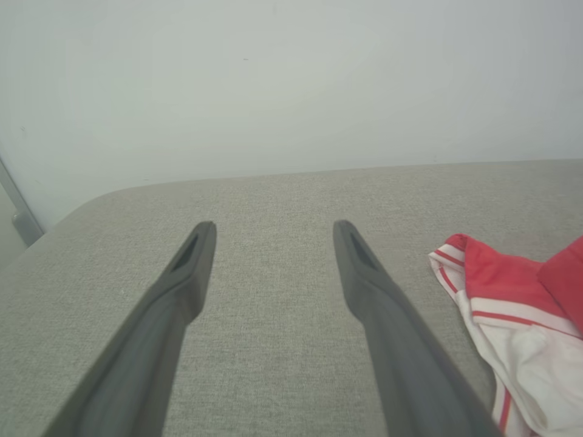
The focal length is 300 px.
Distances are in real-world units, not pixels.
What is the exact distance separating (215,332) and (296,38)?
1.677 feet

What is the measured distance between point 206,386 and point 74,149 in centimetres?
68.9

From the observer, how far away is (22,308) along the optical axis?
27.7cm

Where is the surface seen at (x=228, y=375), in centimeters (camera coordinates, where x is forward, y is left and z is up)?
(20.4, 4.2, -10.7)

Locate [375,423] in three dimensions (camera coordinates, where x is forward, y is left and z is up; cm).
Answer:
(17.6, -5.0, -12.1)

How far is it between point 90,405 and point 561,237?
37.6 centimetres

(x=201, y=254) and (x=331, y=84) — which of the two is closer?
(x=201, y=254)

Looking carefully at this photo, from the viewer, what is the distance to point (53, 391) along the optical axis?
205 millimetres

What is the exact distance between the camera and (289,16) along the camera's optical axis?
0.504 metres

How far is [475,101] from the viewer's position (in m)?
0.571

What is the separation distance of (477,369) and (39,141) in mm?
877

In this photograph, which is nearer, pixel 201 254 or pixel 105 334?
pixel 201 254

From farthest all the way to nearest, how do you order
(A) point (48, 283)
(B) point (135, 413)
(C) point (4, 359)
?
1. (A) point (48, 283)
2. (C) point (4, 359)
3. (B) point (135, 413)

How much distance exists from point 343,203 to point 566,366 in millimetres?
245

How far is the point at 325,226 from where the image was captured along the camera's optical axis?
330 mm

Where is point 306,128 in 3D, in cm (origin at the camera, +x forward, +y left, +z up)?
(61.1, -3.4, 18.8)

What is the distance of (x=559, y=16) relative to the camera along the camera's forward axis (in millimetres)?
487

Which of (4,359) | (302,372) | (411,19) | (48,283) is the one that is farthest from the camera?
(411,19)

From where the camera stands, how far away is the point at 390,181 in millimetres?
419

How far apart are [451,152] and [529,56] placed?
213 mm

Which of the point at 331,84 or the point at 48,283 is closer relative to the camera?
the point at 48,283

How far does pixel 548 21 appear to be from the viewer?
492 millimetres

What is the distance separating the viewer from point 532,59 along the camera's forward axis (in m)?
0.527
